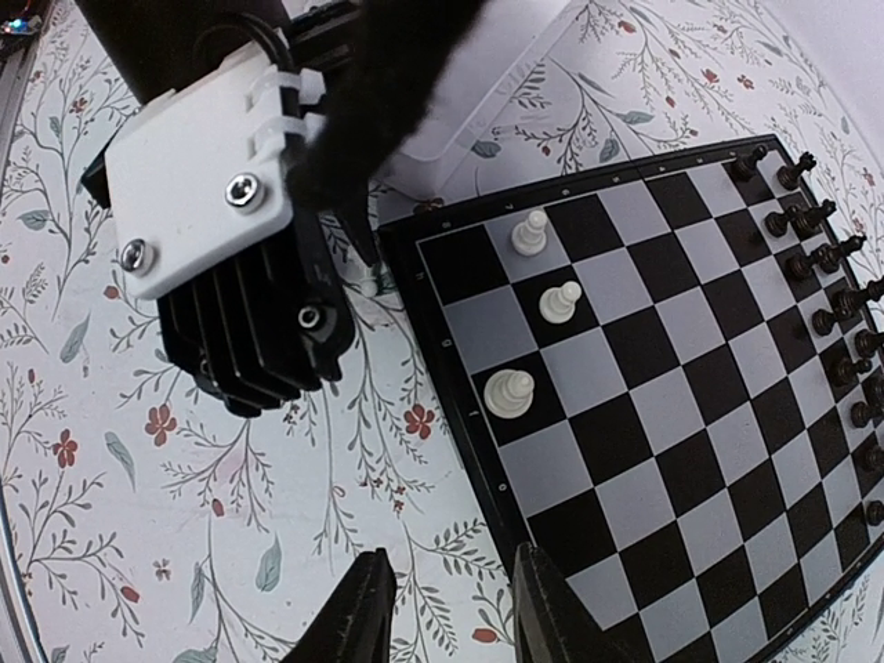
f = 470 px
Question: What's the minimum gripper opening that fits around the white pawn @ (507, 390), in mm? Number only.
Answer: 19

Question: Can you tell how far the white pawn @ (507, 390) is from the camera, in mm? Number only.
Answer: 181

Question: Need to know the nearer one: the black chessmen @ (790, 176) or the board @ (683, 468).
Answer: board

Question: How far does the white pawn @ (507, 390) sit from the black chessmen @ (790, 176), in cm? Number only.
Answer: 23.6

